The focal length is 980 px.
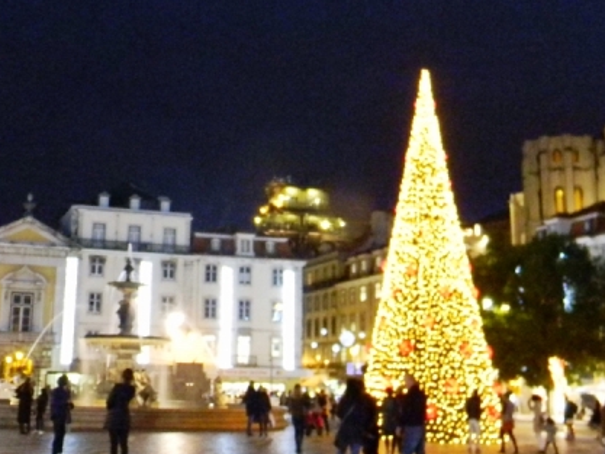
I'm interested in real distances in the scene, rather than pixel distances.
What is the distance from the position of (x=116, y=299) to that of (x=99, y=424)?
42549 millimetres

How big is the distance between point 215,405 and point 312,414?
12.1 m

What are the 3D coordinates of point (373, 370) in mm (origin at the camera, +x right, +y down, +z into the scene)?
(2090, 4249, 29763)

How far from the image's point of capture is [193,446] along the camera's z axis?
28.1 m

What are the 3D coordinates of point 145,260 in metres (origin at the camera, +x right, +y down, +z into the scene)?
(-12.67, 2.69, 79.22)

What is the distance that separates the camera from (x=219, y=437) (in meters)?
33.7

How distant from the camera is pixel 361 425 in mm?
17146

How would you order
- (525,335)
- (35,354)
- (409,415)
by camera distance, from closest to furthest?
(409,415) < (525,335) < (35,354)

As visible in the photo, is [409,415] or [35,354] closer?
[409,415]

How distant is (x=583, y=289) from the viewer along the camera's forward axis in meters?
53.5

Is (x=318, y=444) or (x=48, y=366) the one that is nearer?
(x=318, y=444)

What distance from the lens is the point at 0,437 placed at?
29631 mm

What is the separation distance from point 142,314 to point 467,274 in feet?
168

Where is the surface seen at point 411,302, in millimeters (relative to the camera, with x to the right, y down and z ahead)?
(3180, 2202, 29401)

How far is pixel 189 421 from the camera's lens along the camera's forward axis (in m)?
38.2

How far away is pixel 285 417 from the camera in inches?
1871

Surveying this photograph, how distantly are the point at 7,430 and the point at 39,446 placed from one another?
30.6 feet

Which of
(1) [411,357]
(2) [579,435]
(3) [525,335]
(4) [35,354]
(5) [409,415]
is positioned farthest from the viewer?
(4) [35,354]

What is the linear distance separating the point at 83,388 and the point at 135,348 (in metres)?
6.56

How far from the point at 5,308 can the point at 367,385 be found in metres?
50.2

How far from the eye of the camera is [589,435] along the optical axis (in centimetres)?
4372

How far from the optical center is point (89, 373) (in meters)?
49.5

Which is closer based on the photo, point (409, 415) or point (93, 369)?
point (409, 415)
